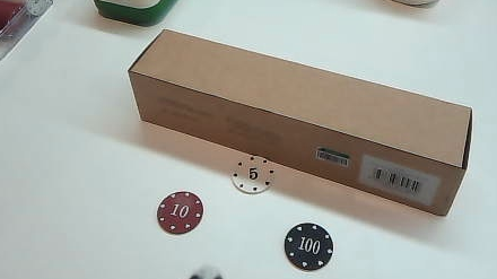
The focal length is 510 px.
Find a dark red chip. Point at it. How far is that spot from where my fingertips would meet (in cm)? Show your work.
Where the fingertips would meet: at (205, 277), depth ≈ 9.6 cm
Dark red chip: at (181, 209), depth ≈ 43.7 cm
Ahead = object depth − fingertip depth = 43.7 − 9.6 = 34.1 cm
Right of the fingertips ≈ -5.3 cm
Down from the fingertips ≈ 7.5 cm
Straight-line distance = √(ahead² + right² + down²) = √(34.1² + (-5.3)² + 7.5²) = 35.3 cm
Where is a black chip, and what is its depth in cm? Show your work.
Location: (308, 243)
Edge pixels: (285, 246), (332, 246)
Size in the image = 332 − 285 = 47 px
Physical size ≈ 3.8 cm
Distance from the camera = focal length × physical size ÷ size in the image = 510 × 3.8 ÷ 47 = 41.2 cm
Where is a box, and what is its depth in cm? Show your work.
Location: (394, 144)
Edge pixels: (130, 76), (466, 164)
Size in the image = √((466 − 130)² + (164 − 76)²) = 347 px
Physical size ≈ 29.0 cm
Distance from the camera = focal length × physical size ÷ size in the image = 510 × 29.0 ÷ 347 = 42.6 cm
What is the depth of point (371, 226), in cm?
42.1
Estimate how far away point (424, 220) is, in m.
0.423
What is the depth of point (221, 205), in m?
0.439
